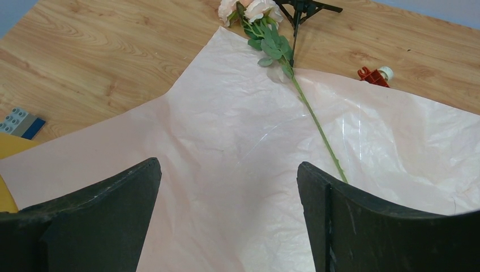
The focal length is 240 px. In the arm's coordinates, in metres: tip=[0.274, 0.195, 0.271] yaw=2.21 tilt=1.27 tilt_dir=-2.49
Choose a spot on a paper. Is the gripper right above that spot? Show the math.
Paper: pixel (227, 131)
Where the gripper would land: (244, 207)
Error right in the picture ≈ -0.030 m
Error up in the picture ≈ 0.129 m
Picture right, in the arm's axes = (cos(yaw), sin(yaw)) = (cos(2.21), sin(2.21)) = (-0.597, 0.803)
Picture up, in the arm's axes = (-sin(yaw), cos(yaw)) = (-0.803, -0.597)
Move = error right × picture right + error up × picture up = -0.030 × (-0.597, 0.803) + 0.129 × (-0.803, -0.597) = (-0.086, -0.101) m
Goal = tip + move = (0.274, 0.195) + (-0.086, -0.101) = (0.188, 0.094) m
Distance to move = √((-0.086)² + (-0.101)²) = 0.133 m
Lined up (within 0.02 m)? 0.133 ≥ 0.02, so no
